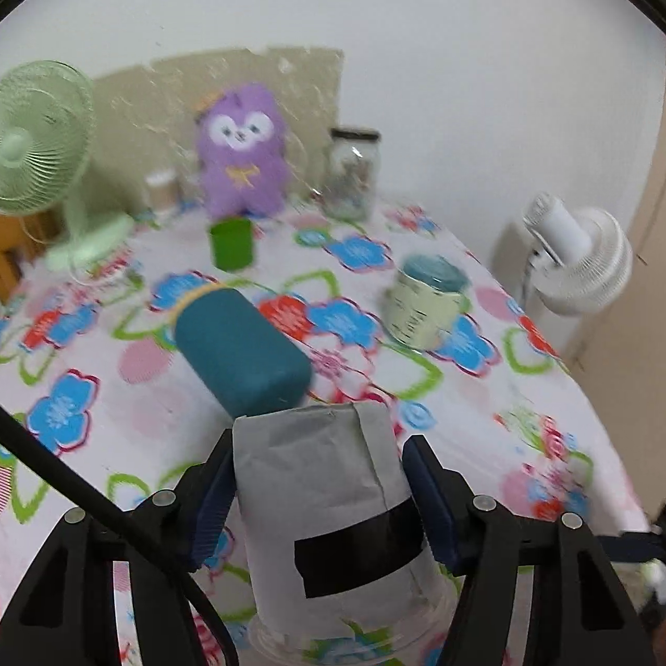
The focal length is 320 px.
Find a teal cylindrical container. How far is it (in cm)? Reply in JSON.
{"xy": [247, 363], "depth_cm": 19.2}
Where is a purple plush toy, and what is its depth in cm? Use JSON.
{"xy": [241, 133], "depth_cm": 37.7}
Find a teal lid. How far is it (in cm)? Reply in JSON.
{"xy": [435, 271], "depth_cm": 23.9}
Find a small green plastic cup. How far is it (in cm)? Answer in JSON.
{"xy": [233, 248], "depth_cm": 33.1}
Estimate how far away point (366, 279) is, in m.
0.349
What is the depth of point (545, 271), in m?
0.581
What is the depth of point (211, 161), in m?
0.397
